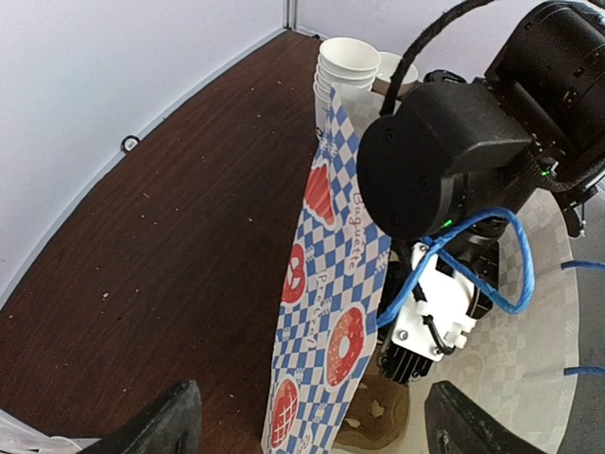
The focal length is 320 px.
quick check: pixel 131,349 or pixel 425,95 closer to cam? That's pixel 425,95.
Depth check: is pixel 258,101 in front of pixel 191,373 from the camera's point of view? No.
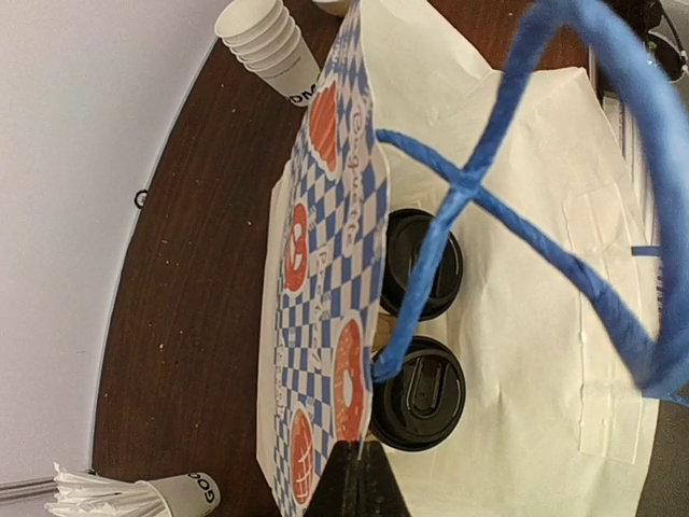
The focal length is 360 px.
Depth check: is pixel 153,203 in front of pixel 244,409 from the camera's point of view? No.
